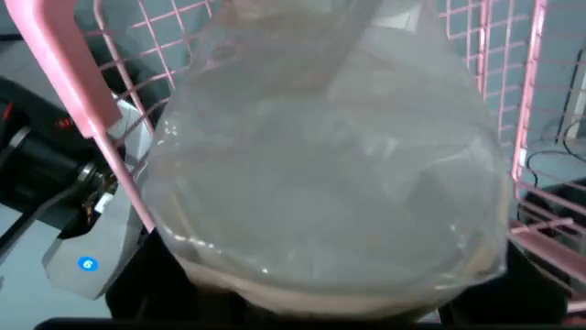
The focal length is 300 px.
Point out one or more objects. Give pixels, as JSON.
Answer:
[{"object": "pack", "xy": [320, 183]}]

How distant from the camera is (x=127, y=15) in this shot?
2.546 feet

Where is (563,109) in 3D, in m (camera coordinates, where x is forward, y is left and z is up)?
(1.039, -0.969, 0.212)

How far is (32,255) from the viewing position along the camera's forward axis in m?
1.017

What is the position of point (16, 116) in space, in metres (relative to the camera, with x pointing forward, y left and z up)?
(0.650, 0.592, 0.115)

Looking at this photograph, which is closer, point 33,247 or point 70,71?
point 70,71

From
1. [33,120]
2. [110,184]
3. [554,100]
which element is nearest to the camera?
[33,120]

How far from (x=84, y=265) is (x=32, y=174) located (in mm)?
276

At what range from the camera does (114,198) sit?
754 millimetres

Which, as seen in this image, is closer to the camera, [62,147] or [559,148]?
[62,147]

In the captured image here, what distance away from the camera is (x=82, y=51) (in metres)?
0.172

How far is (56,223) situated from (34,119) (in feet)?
1.360

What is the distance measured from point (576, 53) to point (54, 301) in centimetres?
202.4

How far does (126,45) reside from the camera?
0.792 metres

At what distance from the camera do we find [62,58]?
159mm

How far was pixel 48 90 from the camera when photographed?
61.5 centimetres

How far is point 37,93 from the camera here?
2.032ft
